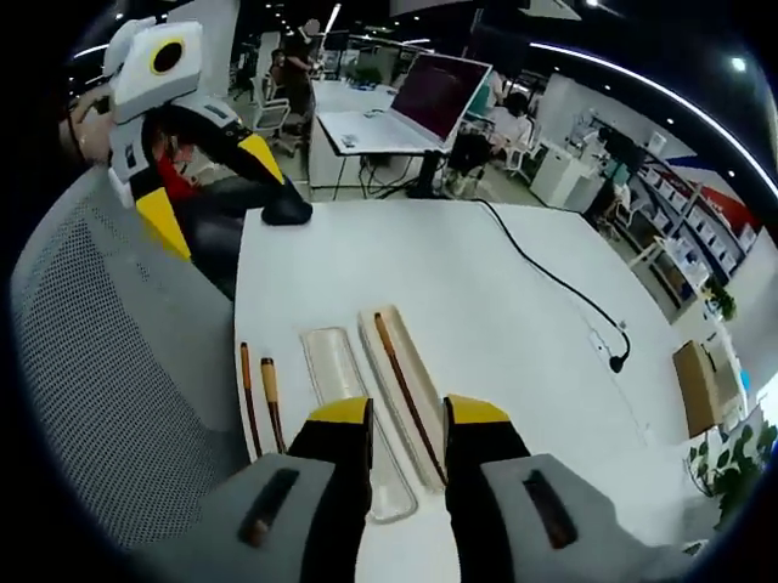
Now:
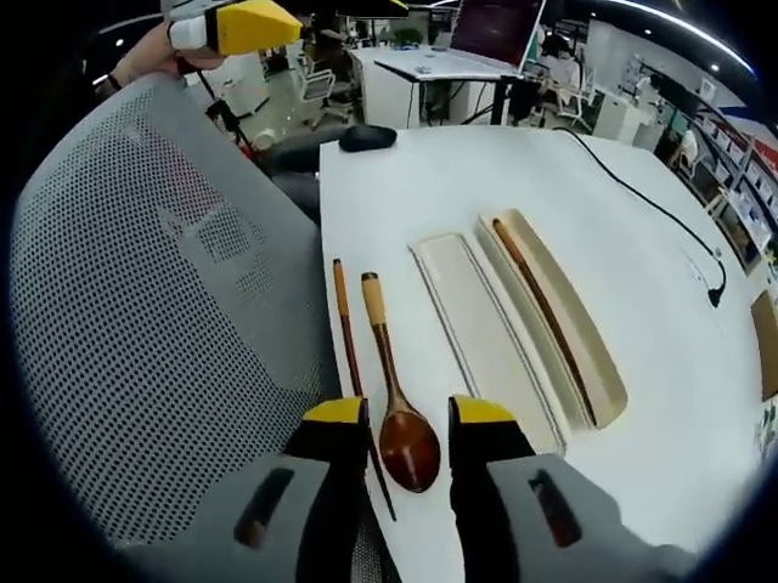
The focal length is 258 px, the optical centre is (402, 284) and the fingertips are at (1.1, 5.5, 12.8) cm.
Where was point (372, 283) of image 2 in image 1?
[269, 368]
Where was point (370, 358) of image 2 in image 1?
[266, 429]
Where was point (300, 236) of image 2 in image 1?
[217, 315]
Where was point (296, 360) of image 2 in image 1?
[217, 410]
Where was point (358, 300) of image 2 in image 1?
[258, 380]
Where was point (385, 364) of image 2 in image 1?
[277, 436]
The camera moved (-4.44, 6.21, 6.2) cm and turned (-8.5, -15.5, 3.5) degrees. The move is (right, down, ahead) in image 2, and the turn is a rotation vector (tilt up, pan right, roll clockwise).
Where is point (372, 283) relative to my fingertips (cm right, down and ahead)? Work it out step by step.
Match in image 1: (269, 368)
Lens distortion: too large to triangulate
Depth by eye ≈ 23.1 cm
Right of the camera = (x − centre x) × depth / focal length = (372 − 402) × 23.1 / 258 = -2.7 cm
Down from the camera = (y − centre y) × depth / focal length = (283 − 284) × 23.1 / 258 = -0.1 cm
From the fingertips = (right, down, depth) − fingertips = (-2.7, -0.1, 23.1) − (1.1, 5.5, 12.8) = (-3.8, -5.6, 10.3) cm
Is that point where the fingertips would close? no
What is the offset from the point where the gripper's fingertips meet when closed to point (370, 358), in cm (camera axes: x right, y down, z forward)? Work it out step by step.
Match in image 1: (266, 429)
Lens distortion: too large to triangulate
Depth by eye ≈ 19.9 cm
Right of the camera ≈ -2.5 cm
Down from the camera ≈ 5.9 cm
From the fingertips = (right, down, depth) − fingertips = (-2.5, 5.9, 19.9) − (1.1, 5.5, 12.8) = (-3.6, 0.4, 7.1) cm
Is that point where the fingertips would close? no
